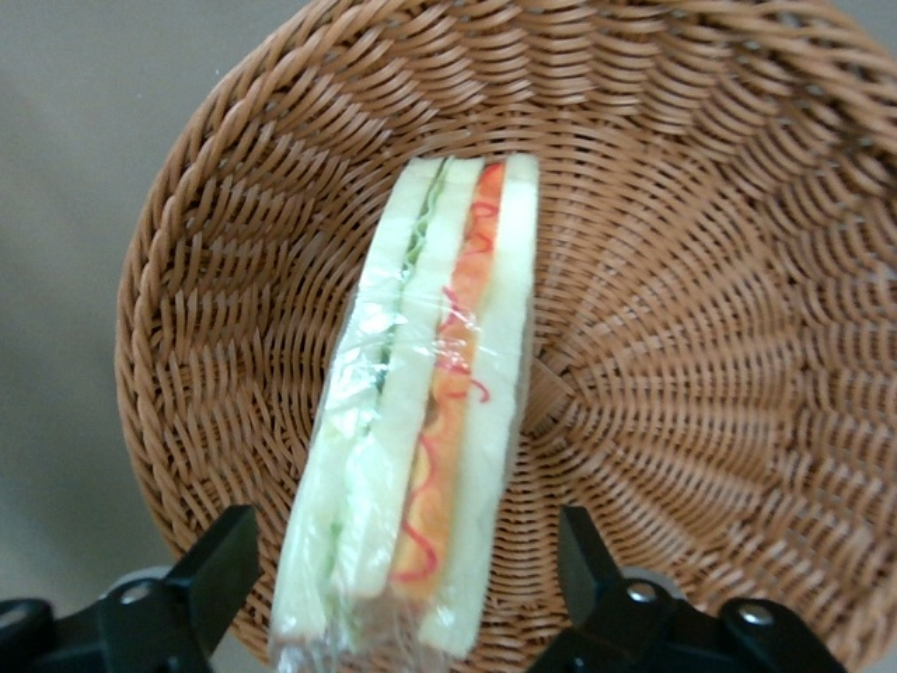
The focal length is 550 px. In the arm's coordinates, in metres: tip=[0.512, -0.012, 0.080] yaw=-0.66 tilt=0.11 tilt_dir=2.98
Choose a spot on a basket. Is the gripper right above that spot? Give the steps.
Basket: at (711, 407)
Spot straight below the gripper: (412, 517)
Error right in the picture ≈ 0.110 m
Error up in the picture ≈ 0.013 m
Picture right, in the arm's axes = (cos(yaw), sin(yaw)) = (cos(-0.66), sin(-0.66)) = (0.790, -0.613)
Picture up, in the arm's axes = (-sin(yaw), cos(yaw)) = (0.613, 0.790)
Move = error right * picture right + error up * picture up = 0.110 * (0.790, -0.613) + 0.013 * (0.613, 0.790) = (0.095, -0.057) m
Goal = tip + move = (0.512, -0.012) + (0.095, -0.057) = (0.607, -0.069) m
Distance to move = sqrt(0.095^2 + (-0.057)^2) = 0.111 m
Lined up (within 0.02 m)? 0.111 >= 0.02, so no
